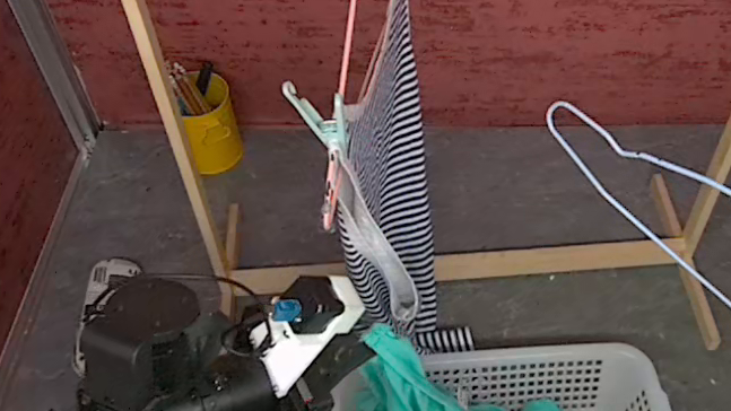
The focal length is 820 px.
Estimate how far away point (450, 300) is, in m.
1.050
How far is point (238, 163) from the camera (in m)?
1.187
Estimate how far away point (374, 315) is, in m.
0.795
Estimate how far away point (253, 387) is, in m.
0.578
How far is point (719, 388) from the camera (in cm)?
97.4
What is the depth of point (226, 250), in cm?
106.7
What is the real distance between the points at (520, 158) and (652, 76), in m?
0.224
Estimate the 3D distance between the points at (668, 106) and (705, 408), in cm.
47.5
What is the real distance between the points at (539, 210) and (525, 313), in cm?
17.3
